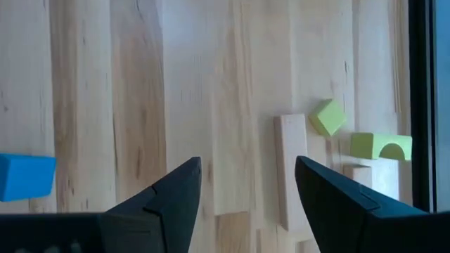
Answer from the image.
**Question:** Find the gripper displacement, left-right and up-down in the camera view, that aligns it with the blue cube.
**Answer:** 160 mm left, 34 mm down

**Question:** Please say if the green block located at (327, 117) is on the left or right of the tool.
**Answer:** right

**Question:** Looking down the gripper's axis, how far ahead of the tips is the green block located at (327, 117)?
**Answer:** 140 mm

**Question:** tcp to the blue cube along the approach axis, how far
**Answer:** 49 mm

